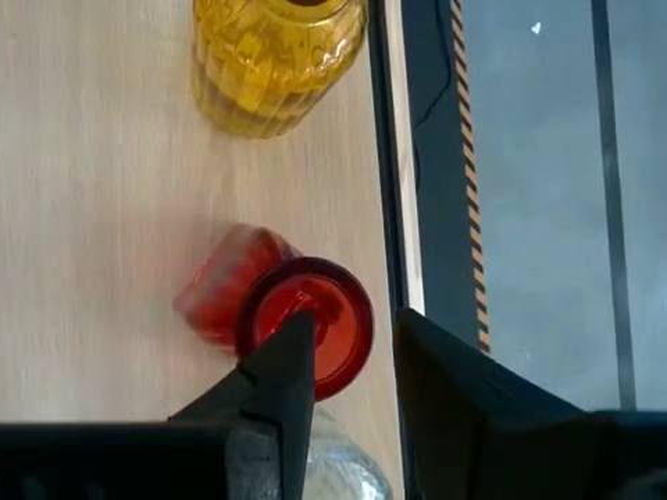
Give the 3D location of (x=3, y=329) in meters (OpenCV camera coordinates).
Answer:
(-0.140, 0.034, 0.183)

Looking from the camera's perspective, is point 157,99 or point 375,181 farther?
point 375,181

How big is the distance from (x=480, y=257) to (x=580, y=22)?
90.2 centimetres

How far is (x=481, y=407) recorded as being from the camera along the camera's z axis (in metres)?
0.063

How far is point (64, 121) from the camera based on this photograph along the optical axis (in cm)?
19.2

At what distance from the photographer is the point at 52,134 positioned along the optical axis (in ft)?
0.624

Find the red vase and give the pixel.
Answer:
(229,290)

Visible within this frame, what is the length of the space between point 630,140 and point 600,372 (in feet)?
2.689

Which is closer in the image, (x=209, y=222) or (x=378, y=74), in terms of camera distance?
(x=209, y=222)

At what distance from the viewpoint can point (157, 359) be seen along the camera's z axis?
0.203 metres

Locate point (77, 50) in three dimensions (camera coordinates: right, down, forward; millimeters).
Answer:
(-114, -88, 194)

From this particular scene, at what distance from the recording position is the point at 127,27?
0.658ft

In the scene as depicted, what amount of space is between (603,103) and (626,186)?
30.1 centimetres

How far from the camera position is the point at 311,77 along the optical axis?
0.155 metres

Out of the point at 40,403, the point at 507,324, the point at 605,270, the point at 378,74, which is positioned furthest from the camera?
the point at 605,270

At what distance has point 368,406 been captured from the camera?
0.777 ft

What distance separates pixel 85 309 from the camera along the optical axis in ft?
0.636

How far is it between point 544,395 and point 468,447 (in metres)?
0.013
